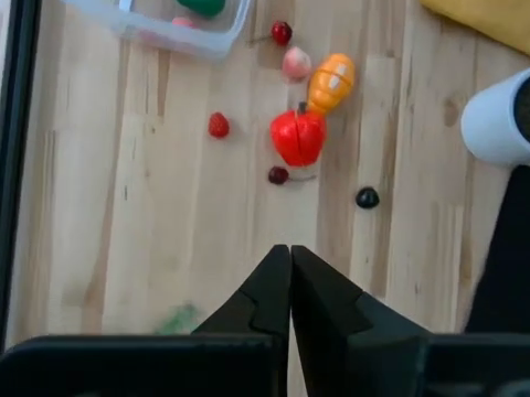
[request] To move the dark ball away from the middle of the image, do I slide it right or left?
[reply] Right
[request] If you stood opposite the camera facing the lens, which side is the dark ball on, right or left?
[reply] Left
